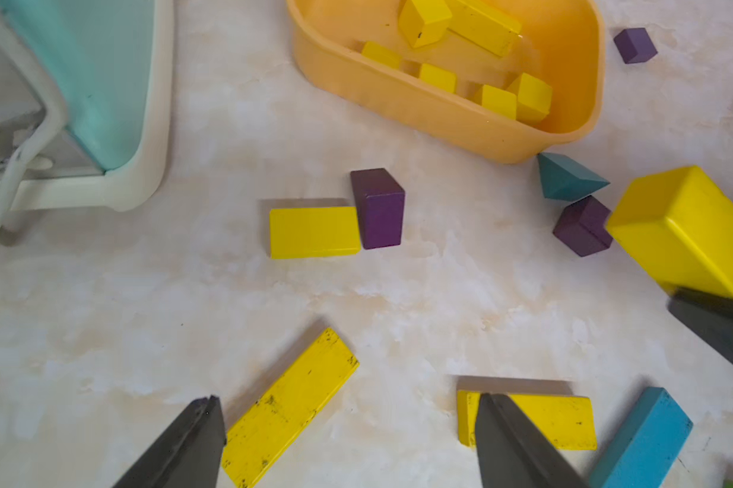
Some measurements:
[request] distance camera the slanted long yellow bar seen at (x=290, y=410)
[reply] around 23.0 cm
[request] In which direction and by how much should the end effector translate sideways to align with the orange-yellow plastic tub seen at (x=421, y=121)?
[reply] right by 5.7 cm
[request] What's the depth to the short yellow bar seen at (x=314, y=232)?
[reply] around 26.8 cm
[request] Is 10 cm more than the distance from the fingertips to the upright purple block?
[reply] no
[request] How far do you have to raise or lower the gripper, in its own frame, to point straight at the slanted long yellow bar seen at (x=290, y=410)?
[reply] down by 11.9 cm
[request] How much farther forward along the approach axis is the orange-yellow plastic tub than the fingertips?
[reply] around 23.4 cm
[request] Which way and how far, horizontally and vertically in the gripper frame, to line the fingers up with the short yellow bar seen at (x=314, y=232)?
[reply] left by 2.2 cm, then down by 5.3 cm
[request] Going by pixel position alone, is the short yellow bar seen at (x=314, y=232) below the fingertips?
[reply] no
